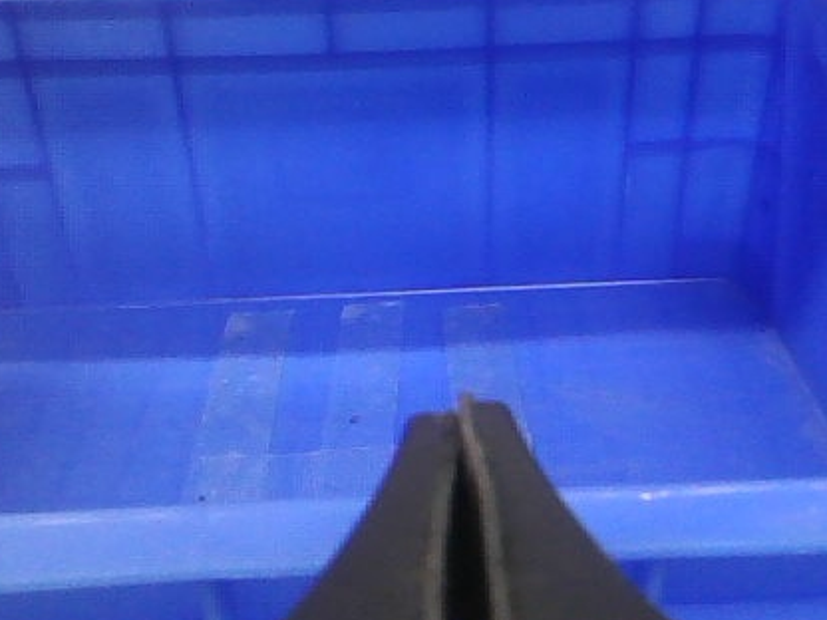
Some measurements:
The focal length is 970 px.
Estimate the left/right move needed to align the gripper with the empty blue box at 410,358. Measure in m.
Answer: 0.016 to the left
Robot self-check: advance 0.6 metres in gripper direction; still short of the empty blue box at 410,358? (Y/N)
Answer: N
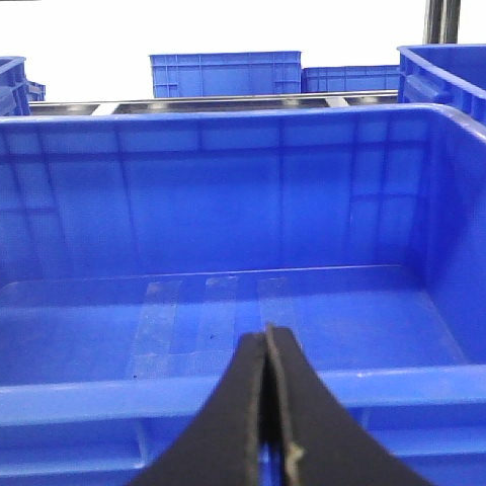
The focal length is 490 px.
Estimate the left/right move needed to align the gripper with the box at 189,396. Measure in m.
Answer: 0.021 to the left
